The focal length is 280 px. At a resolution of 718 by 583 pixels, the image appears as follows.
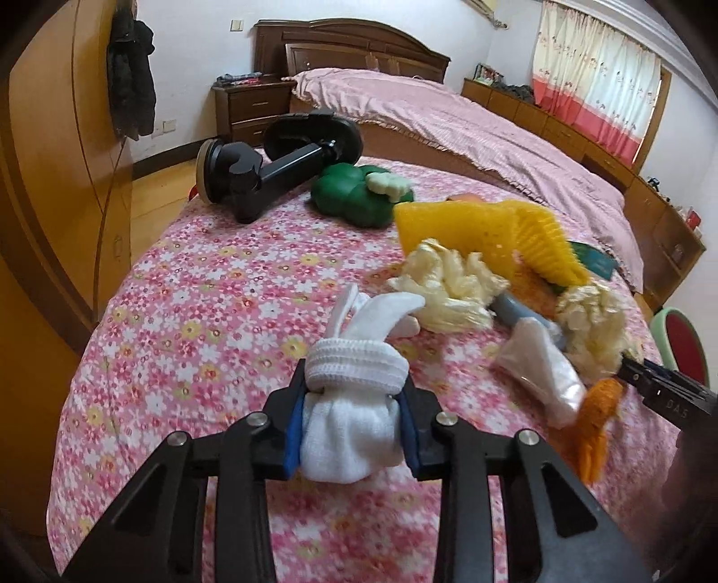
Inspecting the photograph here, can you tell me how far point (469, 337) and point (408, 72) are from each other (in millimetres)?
2739

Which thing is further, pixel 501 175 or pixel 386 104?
pixel 386 104

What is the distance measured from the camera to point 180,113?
120.6cm

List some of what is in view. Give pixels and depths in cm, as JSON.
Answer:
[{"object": "white rolled sock", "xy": [348, 419], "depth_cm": 8.0}, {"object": "black clamp mount", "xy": [269, 166], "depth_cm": 19.9}, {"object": "smaller cream wad", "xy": [449, 287], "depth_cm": 13.9}, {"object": "green plush", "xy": [355, 197], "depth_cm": 21.4}]

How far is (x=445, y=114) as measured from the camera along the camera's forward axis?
1185 mm

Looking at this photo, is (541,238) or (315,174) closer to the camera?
(541,238)

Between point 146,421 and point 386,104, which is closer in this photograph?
point 146,421

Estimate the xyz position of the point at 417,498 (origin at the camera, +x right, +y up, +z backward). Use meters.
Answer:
(0.028, -0.092, -0.099)

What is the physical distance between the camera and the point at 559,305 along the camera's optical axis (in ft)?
0.513

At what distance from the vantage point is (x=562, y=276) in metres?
0.161

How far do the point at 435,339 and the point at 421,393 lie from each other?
2.86 inches

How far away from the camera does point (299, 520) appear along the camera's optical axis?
3.41 inches

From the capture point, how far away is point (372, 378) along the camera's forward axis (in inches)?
3.35

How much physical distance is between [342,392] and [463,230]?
0.119 meters

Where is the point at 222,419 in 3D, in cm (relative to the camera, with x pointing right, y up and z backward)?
(-6.3, -5.8, -11.1)

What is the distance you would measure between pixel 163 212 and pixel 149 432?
1408 millimetres

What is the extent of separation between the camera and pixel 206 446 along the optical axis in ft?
0.214

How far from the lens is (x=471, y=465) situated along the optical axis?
0.056 m
